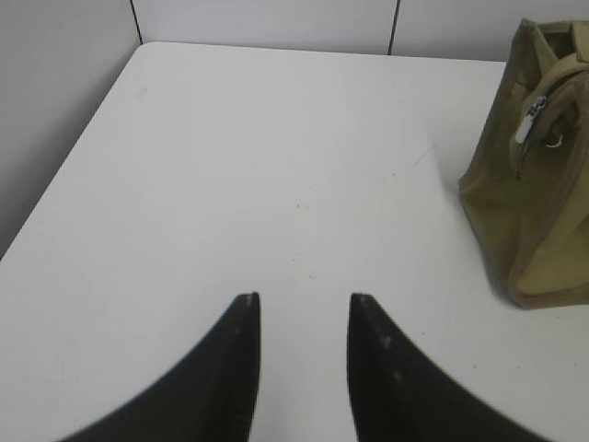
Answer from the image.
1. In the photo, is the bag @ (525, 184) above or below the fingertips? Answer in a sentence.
In the photo, the bag @ (525, 184) is above the fingertips.
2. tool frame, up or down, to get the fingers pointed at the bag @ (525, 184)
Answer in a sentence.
To aim directly at the bag @ (525, 184), the end effector must shift, in its own frame, down.
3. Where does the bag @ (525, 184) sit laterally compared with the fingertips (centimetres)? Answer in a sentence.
The side-to-side move that centers the gripper on the bag @ (525, 184) is 18.5 centimeters right.
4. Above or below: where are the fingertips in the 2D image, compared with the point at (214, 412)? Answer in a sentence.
The fingertips appear above the point at (214, 412) in the 2D image.
